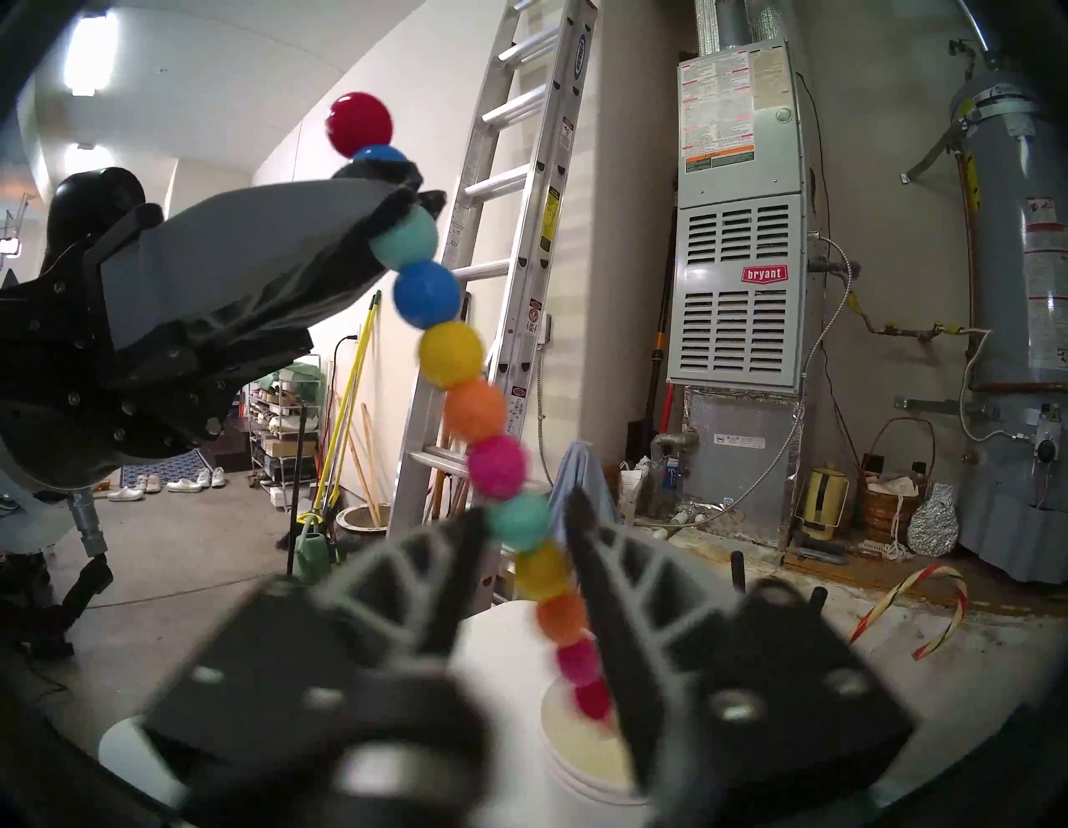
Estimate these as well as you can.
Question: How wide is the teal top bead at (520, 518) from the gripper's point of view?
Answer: 1.6 cm.

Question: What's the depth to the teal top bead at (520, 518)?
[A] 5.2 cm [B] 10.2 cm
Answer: [B] 10.2 cm

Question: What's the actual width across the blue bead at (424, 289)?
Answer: 1.6 cm.

